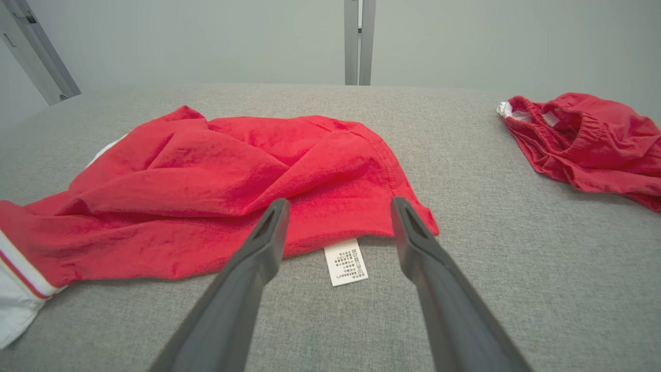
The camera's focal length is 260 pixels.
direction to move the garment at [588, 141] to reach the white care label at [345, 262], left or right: left
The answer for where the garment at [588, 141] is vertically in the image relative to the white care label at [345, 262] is up.
